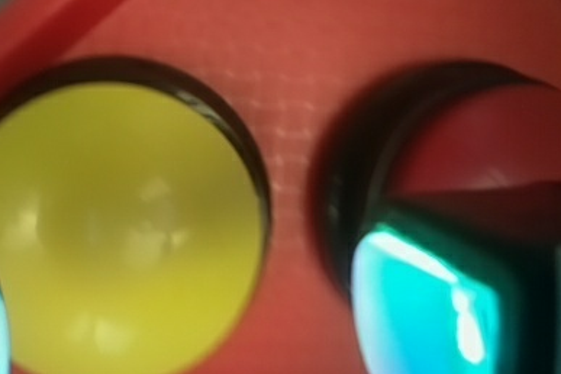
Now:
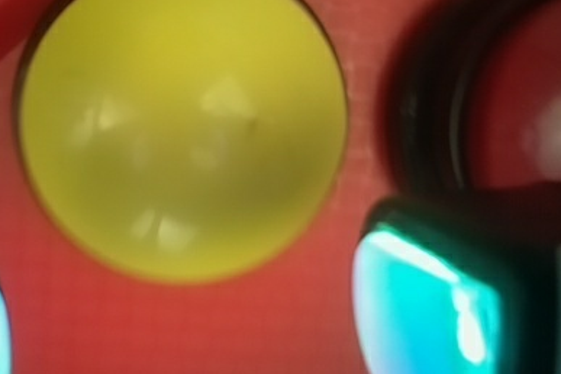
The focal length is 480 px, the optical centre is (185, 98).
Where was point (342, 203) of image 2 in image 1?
[277, 293]
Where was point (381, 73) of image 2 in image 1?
[310, 166]
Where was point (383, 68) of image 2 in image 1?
[312, 162]
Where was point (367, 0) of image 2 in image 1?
[294, 98]
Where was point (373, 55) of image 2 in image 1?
[301, 150]
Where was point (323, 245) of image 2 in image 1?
[261, 335]
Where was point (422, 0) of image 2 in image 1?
[347, 96]
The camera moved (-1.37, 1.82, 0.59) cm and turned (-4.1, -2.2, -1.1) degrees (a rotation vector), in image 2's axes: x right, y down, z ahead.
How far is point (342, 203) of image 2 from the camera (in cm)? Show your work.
In image 1: (277, 293)
Lens distortion: small
With the camera's turn undone = (277, 293) rotated by (4.1, 2.2, 1.1) degrees = (290, 257)
Disparity in y = 257 - 203 = 54 px
Pixels from centre = 257 - 98 = 159 px
Depth = (focal length * move down - pixels from centre * move ahead) / disparity = (480 * 1.82 - 159 * 0.59) / 54 = (873.6 - 93.81) / 54 = 779.79 / 54 = 14.4 cm
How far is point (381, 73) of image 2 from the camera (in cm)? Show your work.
In image 1: (310, 166)
Lens distortion: small
With the camera's turn undone = (310, 166) rotated by (4.1, 2.2, 1.1) degrees = (328, 134)
Disparity in y = 134 - 73 = 61 px
Pixels from centre = 134 - 98 = 36 px
Depth = (focal length * move down - pixels from centre * move ahead) / disparity = (480 * 1.82 - 36 * 0.59) / 61 = (873.6 - 21.24) / 61 = 852.36 / 61 = 14.0 cm
